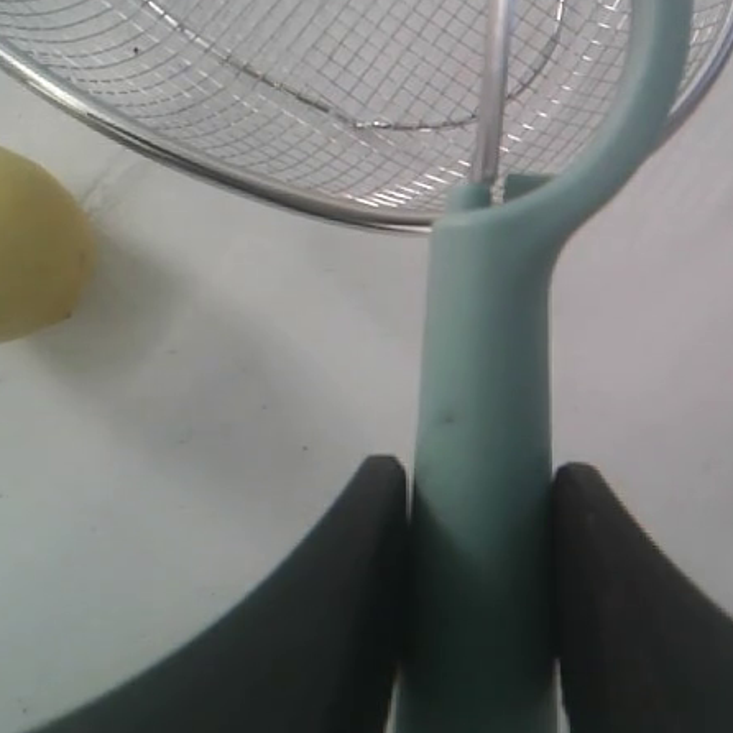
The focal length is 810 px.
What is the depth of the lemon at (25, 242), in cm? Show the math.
Physical span: about 5.1 cm
Edges: (25, 158), (25, 334)
Apparent span = 334 - 158 = 176 px
Distance from the camera = focal length * physical span / apparent span = 810 * 5.1 / 176 = 23.5 cm
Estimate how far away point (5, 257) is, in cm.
21.8
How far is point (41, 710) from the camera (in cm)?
25.7
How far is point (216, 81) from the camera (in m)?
0.277
